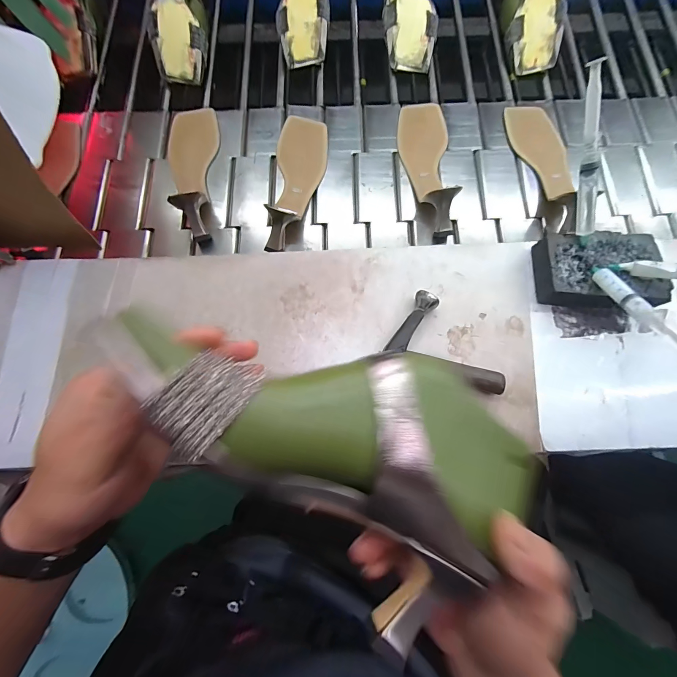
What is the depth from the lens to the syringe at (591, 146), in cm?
32.9
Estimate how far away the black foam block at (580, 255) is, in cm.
37.4
